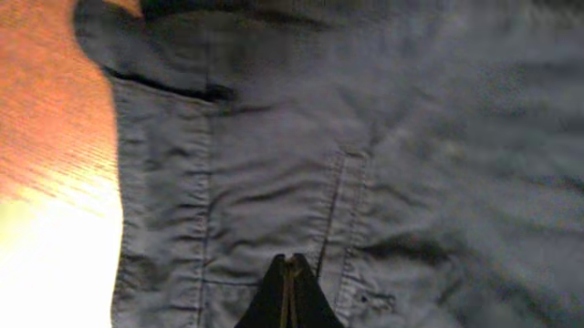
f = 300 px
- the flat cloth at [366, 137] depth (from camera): 5.6 inches
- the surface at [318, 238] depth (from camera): 5.7 inches
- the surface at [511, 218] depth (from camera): 5.6 inches
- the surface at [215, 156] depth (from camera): 5.8 inches
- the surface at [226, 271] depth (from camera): 5.7 inches
